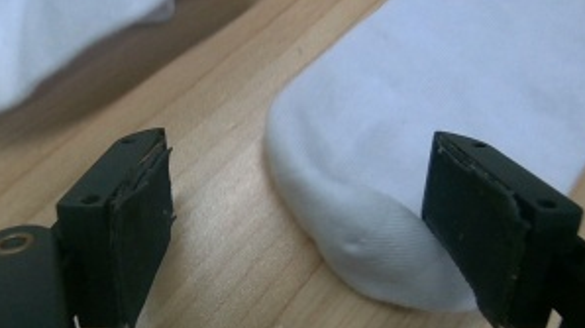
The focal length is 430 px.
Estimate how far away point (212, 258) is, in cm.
11.5
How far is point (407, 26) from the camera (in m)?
0.151
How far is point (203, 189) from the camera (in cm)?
12.2
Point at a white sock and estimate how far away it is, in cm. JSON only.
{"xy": [503, 54], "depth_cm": 15.1}
